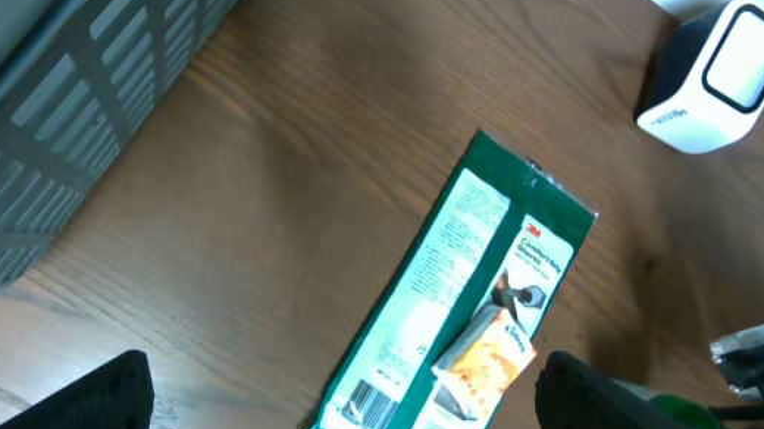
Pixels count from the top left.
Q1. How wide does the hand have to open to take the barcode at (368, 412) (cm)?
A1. around 3.7 cm

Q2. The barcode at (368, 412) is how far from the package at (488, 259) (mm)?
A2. around 158 mm

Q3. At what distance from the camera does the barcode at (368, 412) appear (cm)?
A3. around 36.0 cm

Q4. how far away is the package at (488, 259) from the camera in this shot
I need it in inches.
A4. around 15.9 in

